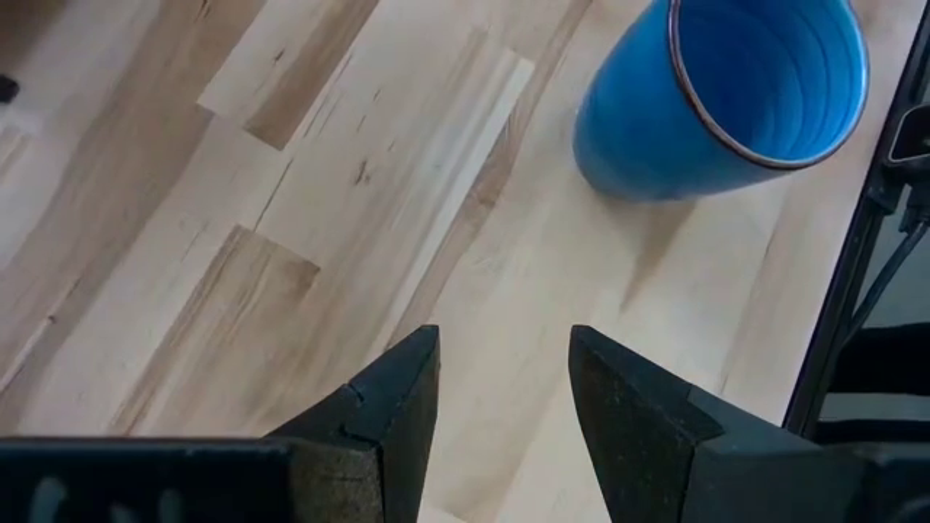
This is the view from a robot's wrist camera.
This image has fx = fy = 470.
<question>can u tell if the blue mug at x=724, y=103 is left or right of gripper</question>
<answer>right</answer>
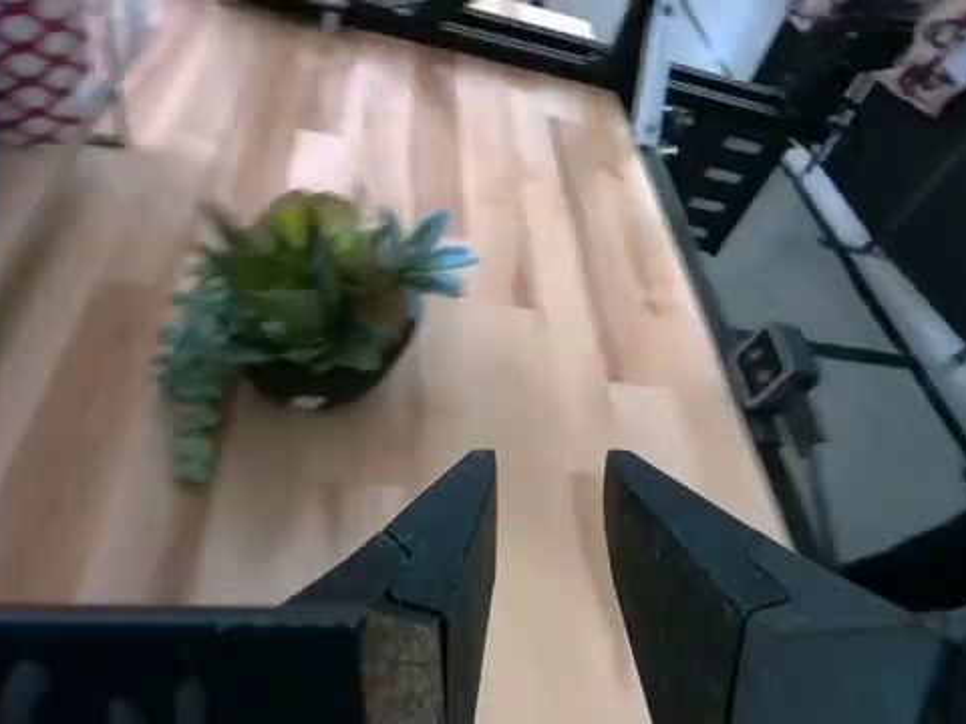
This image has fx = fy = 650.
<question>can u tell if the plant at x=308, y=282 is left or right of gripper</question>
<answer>left</answer>
